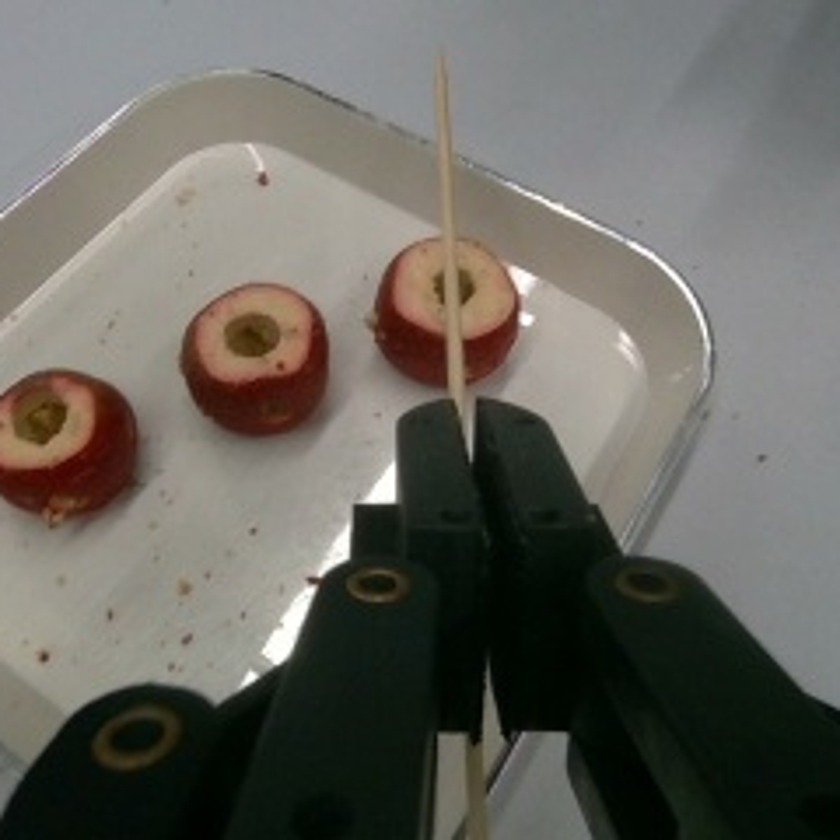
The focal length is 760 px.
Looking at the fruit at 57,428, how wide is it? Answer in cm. 2.8cm.
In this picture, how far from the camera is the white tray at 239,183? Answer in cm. 19.6cm.
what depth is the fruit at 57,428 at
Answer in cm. 14.9cm.
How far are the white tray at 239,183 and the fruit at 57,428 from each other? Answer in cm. 8.3cm.
